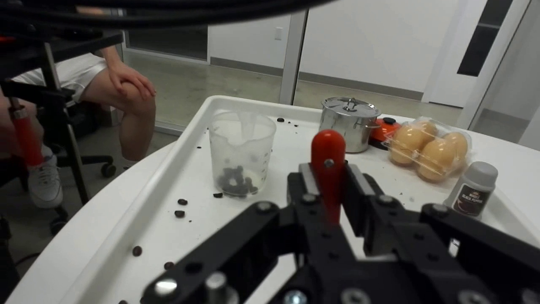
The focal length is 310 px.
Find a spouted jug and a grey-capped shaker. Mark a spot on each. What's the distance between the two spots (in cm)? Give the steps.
Spouted jug: pixel (242, 156), depth ≈ 34.4 cm
Grey-capped shaker: pixel (474, 189), depth ≈ 37.3 cm
Gap across the image ≈ 28.0 cm
Depth gap = 37.3 − 34.4 = 2.9 cm
Distance = √(gap across the image² + depth gap²) = √(28.0² + 2.9²) = 28.1 cm
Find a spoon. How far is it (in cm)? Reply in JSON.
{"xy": [329, 146], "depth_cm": 16.3}
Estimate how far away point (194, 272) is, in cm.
8.8
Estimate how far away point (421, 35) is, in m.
2.69
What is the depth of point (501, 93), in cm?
118.5
